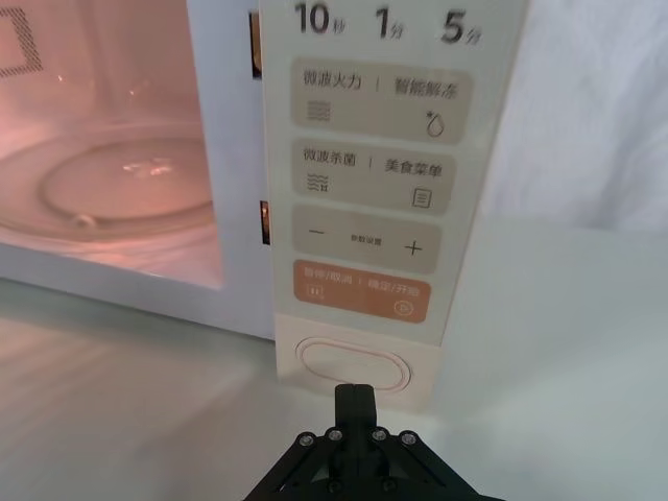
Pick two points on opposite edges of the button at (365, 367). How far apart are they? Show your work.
Physical size ≈ 5.7 cm
Edges: (296, 352), (409, 377)
Apparent size = √((409 - 296)² + (377 - 352)²) = 116 px
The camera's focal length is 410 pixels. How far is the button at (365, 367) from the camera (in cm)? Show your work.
Depth = focal length · physical size / apparent size = 410 · 5.7 / 116 = 20.1 cm
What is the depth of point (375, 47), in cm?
12.4
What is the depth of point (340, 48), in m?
0.127
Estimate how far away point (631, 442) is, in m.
0.220
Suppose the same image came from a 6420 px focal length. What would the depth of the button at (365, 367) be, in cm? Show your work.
Depth = focal length · physical size / apparent size = 6420 · 5.7 / 116 = 315.5 cm
